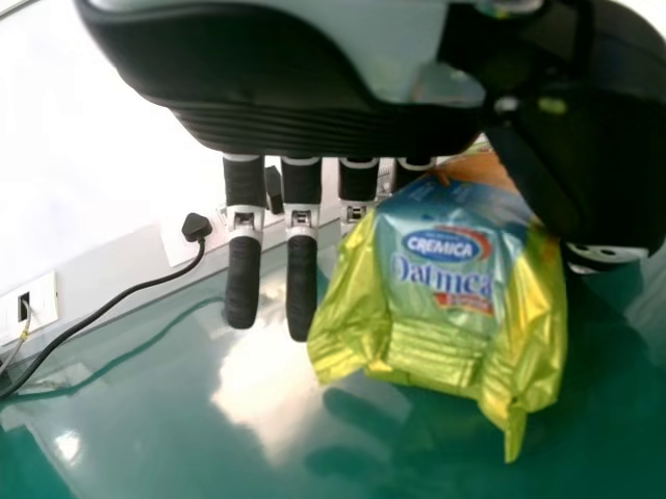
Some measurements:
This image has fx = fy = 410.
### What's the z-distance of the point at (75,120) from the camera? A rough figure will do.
roughly 20in

